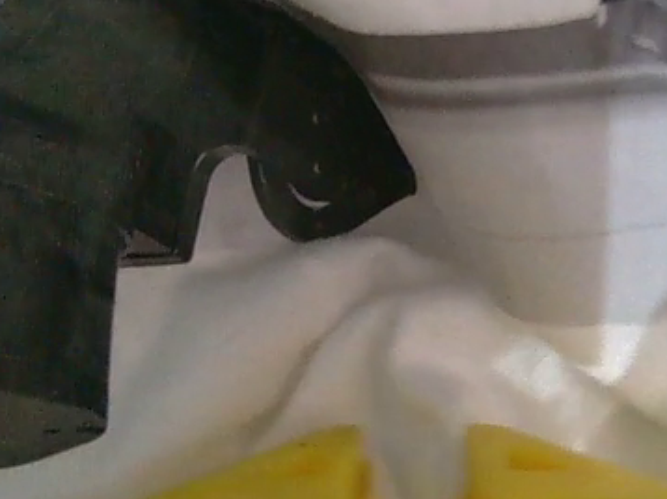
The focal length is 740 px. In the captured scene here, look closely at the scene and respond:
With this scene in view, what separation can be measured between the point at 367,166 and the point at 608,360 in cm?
4.4

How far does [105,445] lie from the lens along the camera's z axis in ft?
0.342

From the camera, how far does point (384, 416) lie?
97mm

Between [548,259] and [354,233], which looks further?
[354,233]

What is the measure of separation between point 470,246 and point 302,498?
4.1cm

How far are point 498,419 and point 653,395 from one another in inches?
0.86

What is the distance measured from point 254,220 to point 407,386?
0.110ft

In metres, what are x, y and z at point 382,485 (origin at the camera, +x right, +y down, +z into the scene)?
(0.006, 0.030, 0.095)

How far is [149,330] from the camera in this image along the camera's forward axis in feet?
0.351

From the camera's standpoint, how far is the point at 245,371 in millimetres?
105

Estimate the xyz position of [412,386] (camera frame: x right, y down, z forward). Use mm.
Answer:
(11, 18, 97)

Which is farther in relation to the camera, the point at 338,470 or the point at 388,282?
the point at 388,282

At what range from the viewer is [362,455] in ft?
0.285

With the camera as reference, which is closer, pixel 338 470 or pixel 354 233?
pixel 338 470

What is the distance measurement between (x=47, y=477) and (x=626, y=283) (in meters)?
0.081

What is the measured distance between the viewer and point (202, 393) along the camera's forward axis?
104 mm

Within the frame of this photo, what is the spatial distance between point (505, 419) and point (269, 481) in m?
0.034

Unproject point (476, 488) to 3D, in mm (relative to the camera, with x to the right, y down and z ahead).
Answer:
(15, 25, 77)

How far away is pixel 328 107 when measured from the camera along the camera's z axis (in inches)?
4.27

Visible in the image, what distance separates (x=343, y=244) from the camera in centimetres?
10.9

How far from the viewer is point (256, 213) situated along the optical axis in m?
0.110
